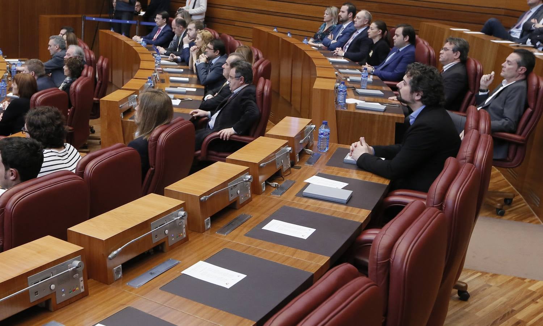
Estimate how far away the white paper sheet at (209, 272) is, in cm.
194.2
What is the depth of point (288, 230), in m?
2.36
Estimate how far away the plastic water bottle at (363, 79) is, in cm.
528.1
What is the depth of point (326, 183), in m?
2.95
